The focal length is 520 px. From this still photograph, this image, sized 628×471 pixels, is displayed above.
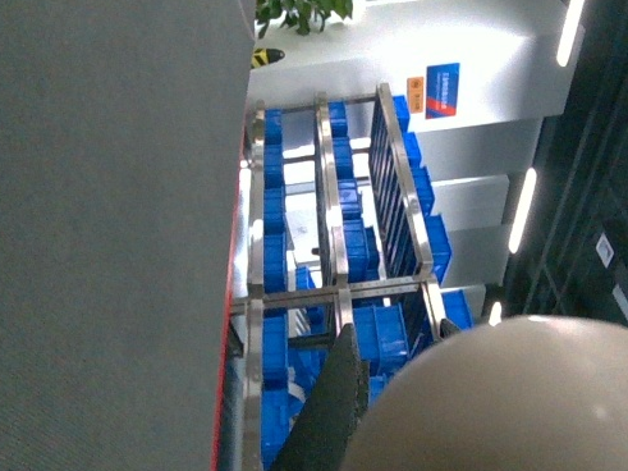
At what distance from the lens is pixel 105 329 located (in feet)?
1.308

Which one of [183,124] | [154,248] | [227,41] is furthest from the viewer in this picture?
[227,41]

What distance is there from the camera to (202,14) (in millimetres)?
823

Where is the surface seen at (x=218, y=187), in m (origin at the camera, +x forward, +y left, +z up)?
(0.795, 0.145, 0.074)

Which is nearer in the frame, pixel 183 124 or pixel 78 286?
pixel 78 286

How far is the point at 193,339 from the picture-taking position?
59.6 cm

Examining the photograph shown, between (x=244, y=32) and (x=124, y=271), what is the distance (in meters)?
0.888

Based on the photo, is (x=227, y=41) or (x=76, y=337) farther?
(x=227, y=41)

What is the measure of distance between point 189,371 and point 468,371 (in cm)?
53.6

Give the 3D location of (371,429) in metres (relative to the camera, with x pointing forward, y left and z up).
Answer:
(0.078, -0.009, -0.029)

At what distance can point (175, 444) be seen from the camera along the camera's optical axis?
0.505 metres

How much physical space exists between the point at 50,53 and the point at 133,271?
0.613 ft

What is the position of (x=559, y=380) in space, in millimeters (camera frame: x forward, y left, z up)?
(70, -34, -20)

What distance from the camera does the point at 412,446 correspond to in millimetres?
72

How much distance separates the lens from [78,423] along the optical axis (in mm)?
349

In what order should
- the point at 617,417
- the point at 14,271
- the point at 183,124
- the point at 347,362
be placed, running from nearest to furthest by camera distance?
the point at 617,417
the point at 347,362
the point at 14,271
the point at 183,124

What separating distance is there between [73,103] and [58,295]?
149 mm

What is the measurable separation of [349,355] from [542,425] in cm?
4.1

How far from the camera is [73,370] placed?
35.1 centimetres

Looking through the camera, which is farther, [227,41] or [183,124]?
[227,41]

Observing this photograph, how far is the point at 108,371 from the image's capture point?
395mm

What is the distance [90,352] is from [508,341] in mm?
356

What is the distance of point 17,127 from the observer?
324mm
